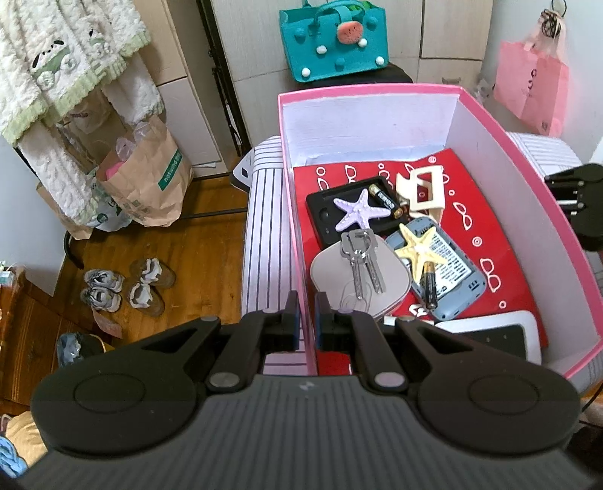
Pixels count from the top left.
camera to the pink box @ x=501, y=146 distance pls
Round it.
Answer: Looks like 21 cm.
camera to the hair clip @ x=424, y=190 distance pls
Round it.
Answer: Looks like 27 cm.
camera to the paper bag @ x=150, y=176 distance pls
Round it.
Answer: Looks like 83 cm.
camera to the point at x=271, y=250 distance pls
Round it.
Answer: Looks like 28 cm.
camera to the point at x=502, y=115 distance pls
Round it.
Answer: Looks like 85 cm.
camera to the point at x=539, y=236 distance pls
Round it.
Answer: Looks like 18 cm.
